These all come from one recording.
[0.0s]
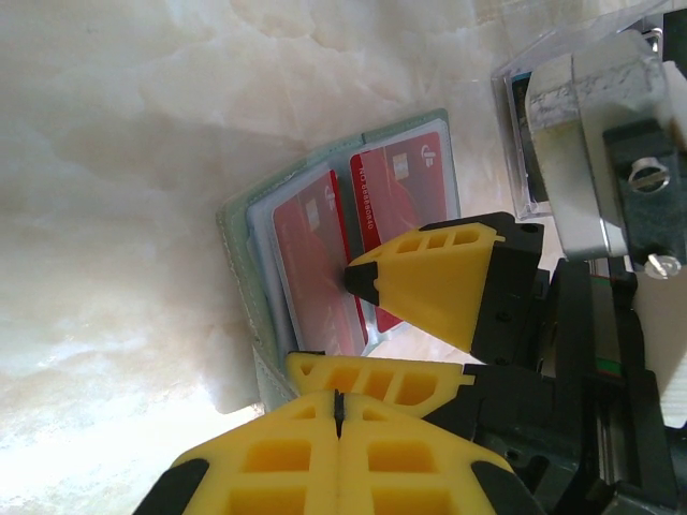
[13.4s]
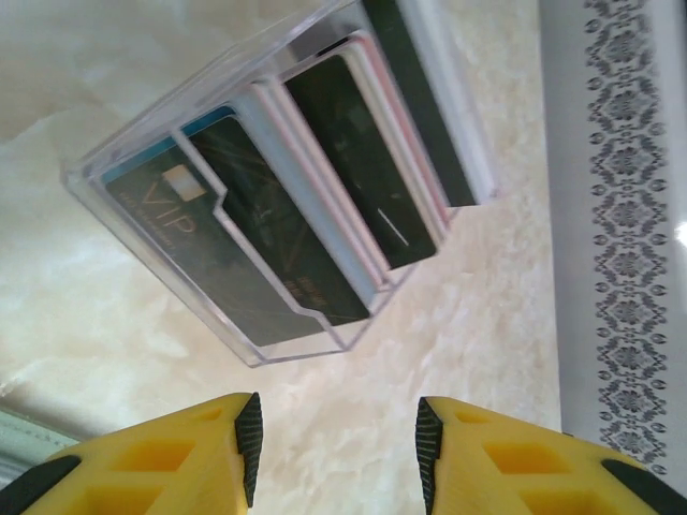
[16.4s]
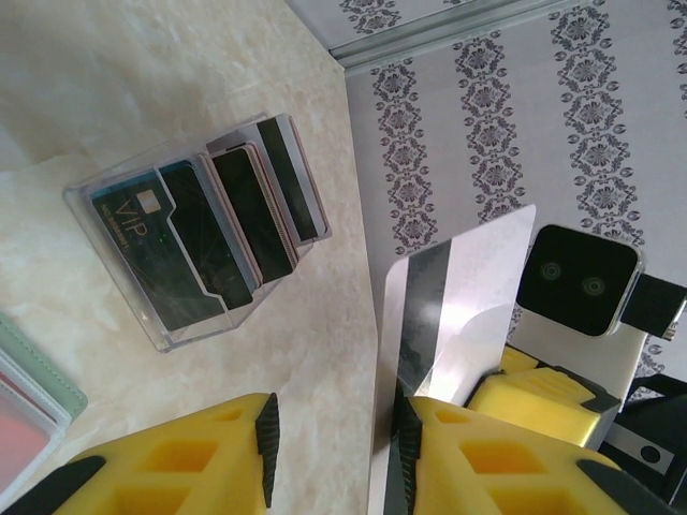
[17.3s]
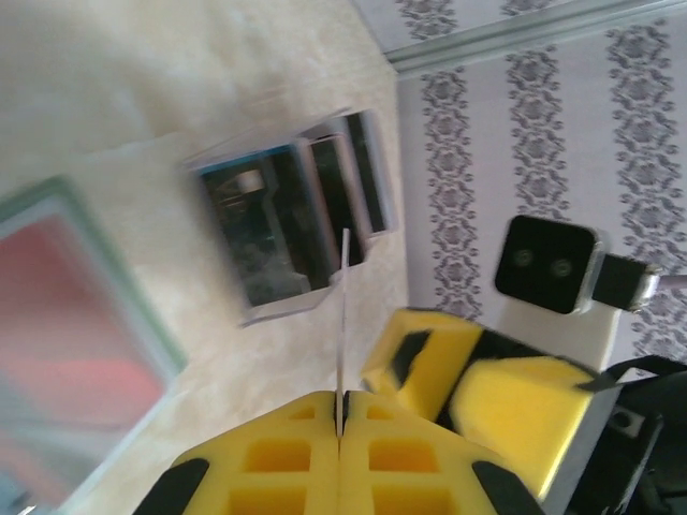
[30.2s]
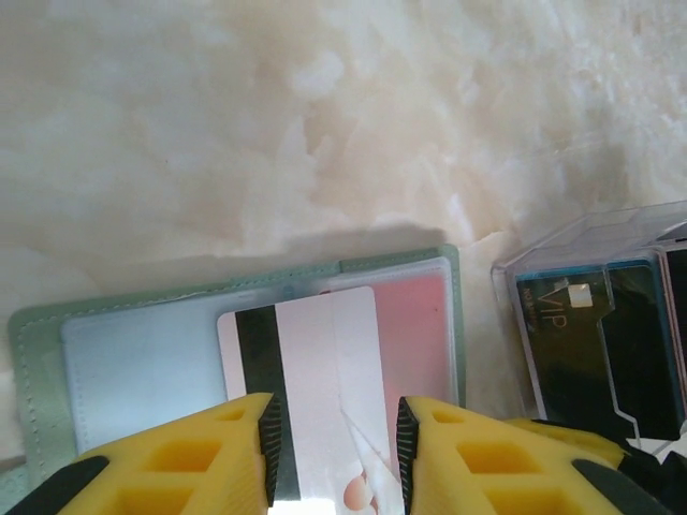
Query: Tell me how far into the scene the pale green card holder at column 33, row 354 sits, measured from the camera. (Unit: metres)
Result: Approx. 0.113 m
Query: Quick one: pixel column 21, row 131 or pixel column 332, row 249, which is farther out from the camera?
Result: Pixel column 332, row 249
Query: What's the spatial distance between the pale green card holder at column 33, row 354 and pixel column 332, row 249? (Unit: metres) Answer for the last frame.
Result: Approx. 0.099 m
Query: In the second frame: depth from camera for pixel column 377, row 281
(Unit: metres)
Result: Approx. 0.157 m
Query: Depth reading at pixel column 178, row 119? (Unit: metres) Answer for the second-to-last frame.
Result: Approx. 0.228 m
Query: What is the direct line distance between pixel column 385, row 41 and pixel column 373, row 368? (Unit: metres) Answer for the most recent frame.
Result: Approx. 0.133 m
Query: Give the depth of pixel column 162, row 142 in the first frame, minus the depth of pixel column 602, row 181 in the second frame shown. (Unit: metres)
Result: -0.346 m
